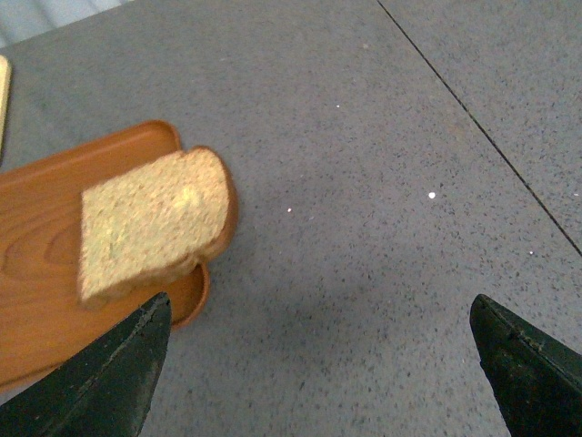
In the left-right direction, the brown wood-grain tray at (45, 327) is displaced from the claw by 210 millimetres to the left.
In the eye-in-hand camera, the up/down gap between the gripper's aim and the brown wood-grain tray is 152 millimetres down.
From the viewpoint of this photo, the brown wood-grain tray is 295 millimetres away.
